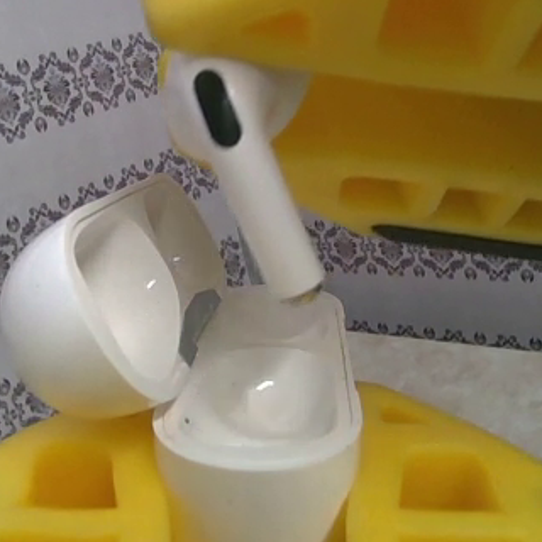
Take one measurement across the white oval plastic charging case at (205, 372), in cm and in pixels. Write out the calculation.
True size ~ 4.0 cm
Endpoints: (78, 210), (329, 528)
Size in pixels = sqrt((329 - 78)**2 + (528 - 210)**2) = 405 px
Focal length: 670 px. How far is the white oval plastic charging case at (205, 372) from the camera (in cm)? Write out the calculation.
Depth = focal length * true size / size in pixels = 670 * 4.0 / 405 = 6.6 cm
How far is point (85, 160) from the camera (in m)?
0.674
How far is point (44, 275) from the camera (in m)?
0.061
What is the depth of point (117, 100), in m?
0.709
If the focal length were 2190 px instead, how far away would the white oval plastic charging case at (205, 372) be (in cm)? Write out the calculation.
Depth = focal length * true size / size in pixels = 2190 * 4.0 / 405 = 21.6 cm
